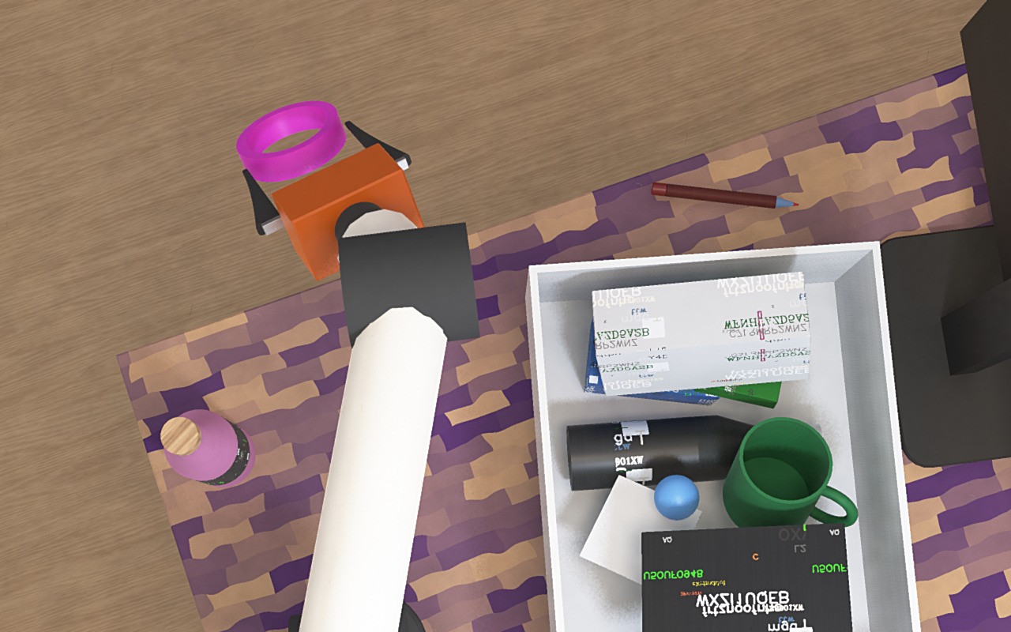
Input: Can you tell how far the box at <702, 334> is from the camera in meters? No need to be exact. Answer in JSON.
Output: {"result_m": 1.4}
Input: Relative to the camera, is the mug at <783, 475> farther off than the spot at pixel <321, 67>? Answer in JSON.
Output: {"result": false}
Input: Length of the straight line joining the spot at pixel <274, 186> and the spot at pixel <823, 503> in meters? No need to be exact. Answer in JSON.
Output: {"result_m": 1.2}
Input: Which is farther out, the spot at pixel <1002, 404> or the spot at pixel <274, 186>? Answer in JSON.
Output: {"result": "spot at pixel <274, 186>"}
Input: What's the camera's distance to the spot at pixel <541, 377> in meters? No need to be exact. Answer in JSON.
Output: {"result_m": 1.5}
